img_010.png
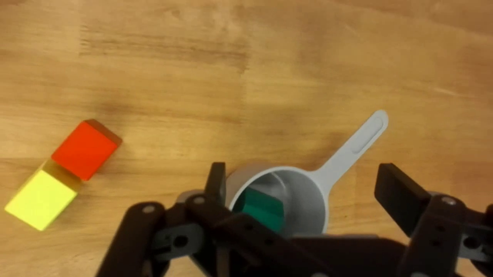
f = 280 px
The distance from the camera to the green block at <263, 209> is 0.232 m.
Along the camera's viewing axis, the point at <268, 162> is 0.273 m out.
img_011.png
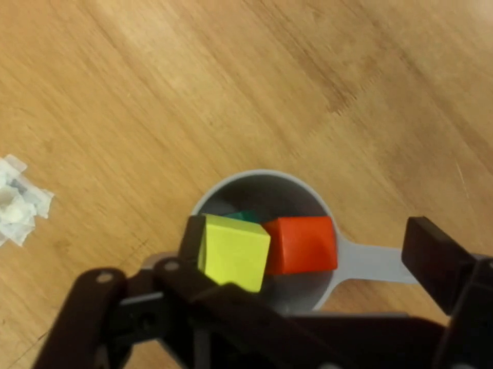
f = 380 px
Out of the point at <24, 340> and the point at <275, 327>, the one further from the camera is the point at <24, 340>.
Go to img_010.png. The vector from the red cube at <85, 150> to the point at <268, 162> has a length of 0.153 m.
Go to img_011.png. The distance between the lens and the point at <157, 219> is 0.239 m.
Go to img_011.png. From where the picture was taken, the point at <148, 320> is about 0.113 m away.
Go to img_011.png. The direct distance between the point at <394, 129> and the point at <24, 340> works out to 0.287 m.
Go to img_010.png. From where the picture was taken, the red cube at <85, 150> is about 0.192 m away.
